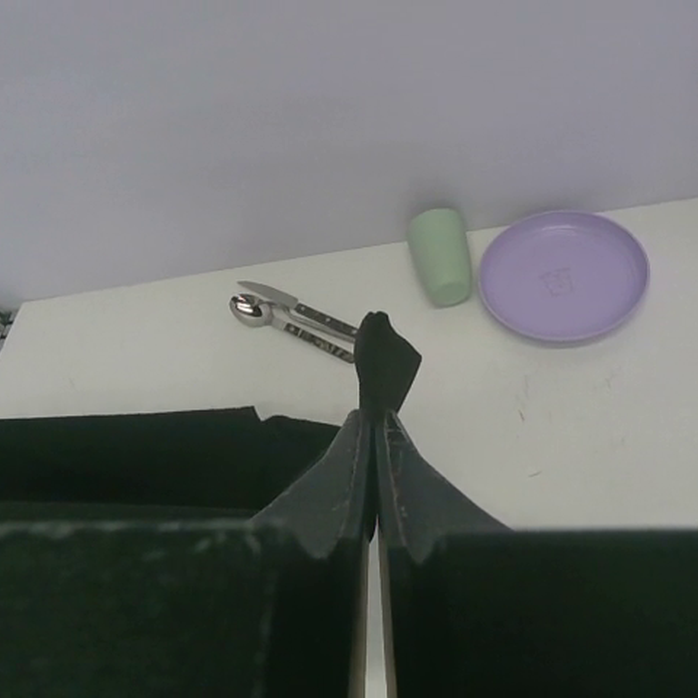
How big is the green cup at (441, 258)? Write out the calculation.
Actual span ≈ 12.6 cm
Edge pixels: (429, 209), (453, 304)
Span in pixels = √((453 − 429)² + (304 − 209)²) = 98 px
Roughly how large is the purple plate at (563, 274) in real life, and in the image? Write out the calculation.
Actual span ≈ 19.9 cm
Edge pixels: (479, 277), (647, 277)
Span in pixels = 647 − 479 = 168 px
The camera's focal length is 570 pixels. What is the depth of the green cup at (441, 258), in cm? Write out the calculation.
Depth = focal length × actual span ÷ span in pixels = 570 × 12.6 ÷ 98 = 73.3 cm
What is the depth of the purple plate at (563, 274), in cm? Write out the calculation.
Depth = focal length × actual span ÷ span in pixels = 570 × 19.9 ÷ 168 = 67.5 cm
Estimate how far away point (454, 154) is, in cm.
68.8
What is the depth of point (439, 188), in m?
0.73
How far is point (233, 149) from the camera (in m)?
0.69
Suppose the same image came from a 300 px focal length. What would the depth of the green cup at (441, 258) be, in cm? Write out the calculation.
Depth = focal length × actual span ÷ span in pixels = 300 × 12.6 ÷ 98 = 38.6 cm
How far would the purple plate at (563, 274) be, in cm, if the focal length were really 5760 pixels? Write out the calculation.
Depth = focal length × actual span ÷ span in pixels = 5760 × 19.9 ÷ 168 = 682.3 cm
